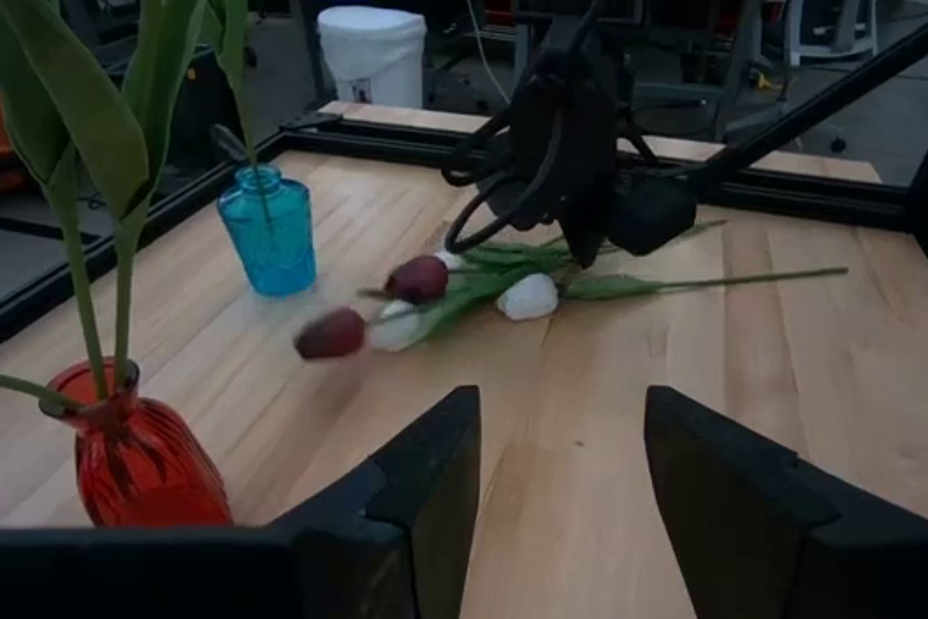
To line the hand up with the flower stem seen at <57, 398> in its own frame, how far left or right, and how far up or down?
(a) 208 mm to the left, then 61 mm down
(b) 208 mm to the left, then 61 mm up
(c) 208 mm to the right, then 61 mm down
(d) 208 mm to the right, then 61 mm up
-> (a) 208 mm to the left, then 61 mm down
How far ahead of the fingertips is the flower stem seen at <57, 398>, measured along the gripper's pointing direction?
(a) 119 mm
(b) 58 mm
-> (a) 119 mm
